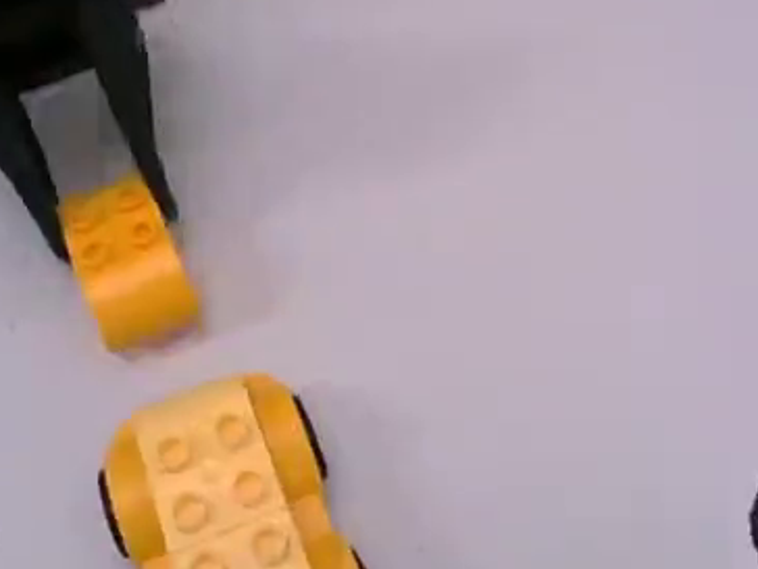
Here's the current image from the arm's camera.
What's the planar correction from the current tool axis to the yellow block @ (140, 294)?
You'd move 7.4 centimetres left and 7.0 centimetres down.

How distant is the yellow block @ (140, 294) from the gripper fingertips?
Distance is 18.2 centimetres.

